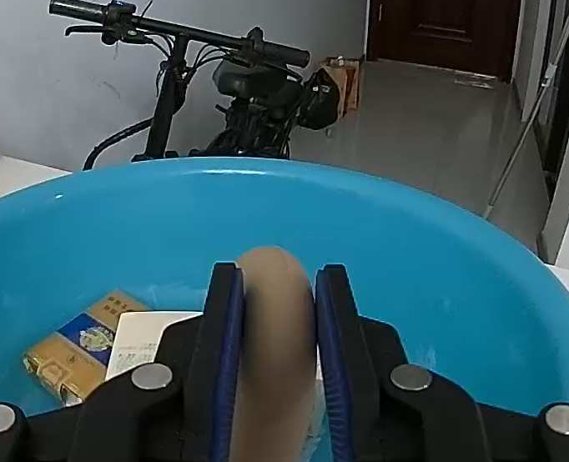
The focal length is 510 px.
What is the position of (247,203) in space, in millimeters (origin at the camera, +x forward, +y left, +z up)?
(359, 26, 19)

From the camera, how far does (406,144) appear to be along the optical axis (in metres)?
2.661

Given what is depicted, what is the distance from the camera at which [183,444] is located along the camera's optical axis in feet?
0.229

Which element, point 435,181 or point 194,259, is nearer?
point 194,259

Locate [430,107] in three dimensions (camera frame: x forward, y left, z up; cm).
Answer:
(316.9, -95.1, 78.3)

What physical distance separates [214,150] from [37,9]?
588mm

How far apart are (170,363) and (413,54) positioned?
4.117 meters

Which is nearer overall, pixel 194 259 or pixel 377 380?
pixel 377 380

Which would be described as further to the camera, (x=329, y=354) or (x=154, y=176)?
(x=154, y=176)

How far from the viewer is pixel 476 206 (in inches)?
82.90

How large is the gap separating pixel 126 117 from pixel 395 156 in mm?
1535

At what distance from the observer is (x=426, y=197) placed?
322 mm

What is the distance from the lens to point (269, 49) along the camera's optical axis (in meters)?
0.899

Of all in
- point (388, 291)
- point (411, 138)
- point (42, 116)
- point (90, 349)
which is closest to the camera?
point (90, 349)

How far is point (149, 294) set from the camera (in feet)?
1.152

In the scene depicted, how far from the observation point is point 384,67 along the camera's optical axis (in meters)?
3.933

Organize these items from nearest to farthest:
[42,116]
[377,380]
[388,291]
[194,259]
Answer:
[377,380] → [388,291] → [194,259] → [42,116]

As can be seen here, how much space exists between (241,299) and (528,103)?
10.775 feet

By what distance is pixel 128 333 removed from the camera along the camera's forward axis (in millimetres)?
254

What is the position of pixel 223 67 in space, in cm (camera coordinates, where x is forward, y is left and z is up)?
(124.9, 15.6, 41.3)

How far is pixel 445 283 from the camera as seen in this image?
29.1 centimetres

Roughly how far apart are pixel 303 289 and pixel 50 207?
9.84 inches

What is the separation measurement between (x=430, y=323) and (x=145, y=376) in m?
0.243
